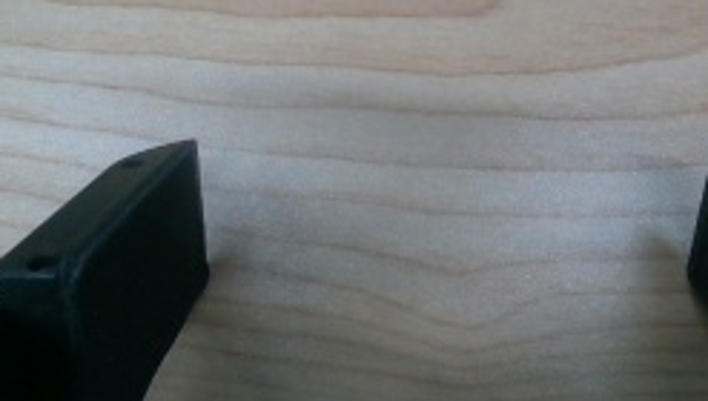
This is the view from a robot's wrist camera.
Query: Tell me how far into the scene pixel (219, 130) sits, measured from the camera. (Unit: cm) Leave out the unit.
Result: 11.5
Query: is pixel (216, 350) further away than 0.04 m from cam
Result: Yep.
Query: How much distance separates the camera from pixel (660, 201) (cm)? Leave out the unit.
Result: 10.5
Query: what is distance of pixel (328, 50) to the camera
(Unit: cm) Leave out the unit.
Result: 12.0
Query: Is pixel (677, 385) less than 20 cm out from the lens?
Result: Yep.
